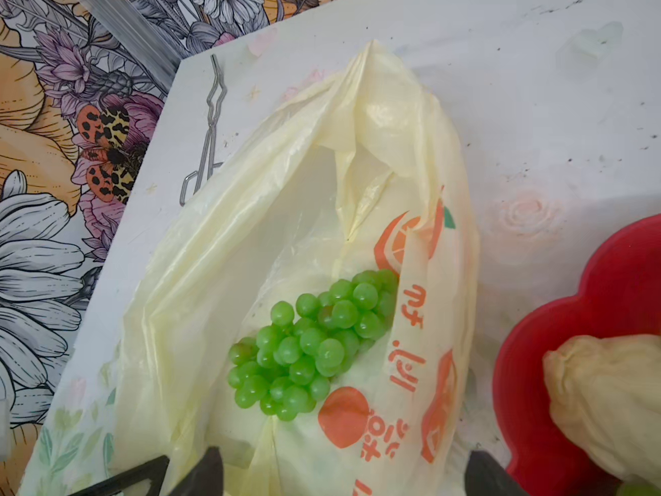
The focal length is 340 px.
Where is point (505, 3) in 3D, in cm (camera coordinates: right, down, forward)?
(17.4, -22.4, 34.9)

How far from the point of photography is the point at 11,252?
47.4 cm

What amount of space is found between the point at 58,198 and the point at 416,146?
1.783 ft

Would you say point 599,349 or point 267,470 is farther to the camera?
point 267,470

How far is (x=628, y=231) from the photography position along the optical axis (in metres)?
0.18

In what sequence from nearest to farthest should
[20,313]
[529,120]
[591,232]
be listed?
[591,232] → [529,120] → [20,313]

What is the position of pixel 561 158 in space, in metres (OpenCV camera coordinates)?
(0.179, -0.064, 0.262)

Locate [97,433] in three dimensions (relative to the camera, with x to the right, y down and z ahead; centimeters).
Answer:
(-25.9, 19.4, 37.7)

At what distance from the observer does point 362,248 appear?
12.23 inches

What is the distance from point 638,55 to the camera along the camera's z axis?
0.876ft

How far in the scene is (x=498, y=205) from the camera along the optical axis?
27.0 cm

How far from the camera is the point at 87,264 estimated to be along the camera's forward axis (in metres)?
0.55

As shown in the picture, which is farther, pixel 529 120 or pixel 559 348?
pixel 529 120

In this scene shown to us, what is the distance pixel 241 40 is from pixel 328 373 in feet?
1.71

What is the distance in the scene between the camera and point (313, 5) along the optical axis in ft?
1.76

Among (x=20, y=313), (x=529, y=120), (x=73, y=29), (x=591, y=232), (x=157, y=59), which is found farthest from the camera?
(x=157, y=59)

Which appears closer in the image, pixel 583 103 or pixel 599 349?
pixel 599 349

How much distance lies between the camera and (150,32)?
24.79 inches

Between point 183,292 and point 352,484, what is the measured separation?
0.18 metres

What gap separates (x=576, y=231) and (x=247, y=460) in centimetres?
30.6

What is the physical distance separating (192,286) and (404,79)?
0.20 metres

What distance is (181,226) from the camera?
0.26 meters

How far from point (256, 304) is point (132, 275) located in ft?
0.77
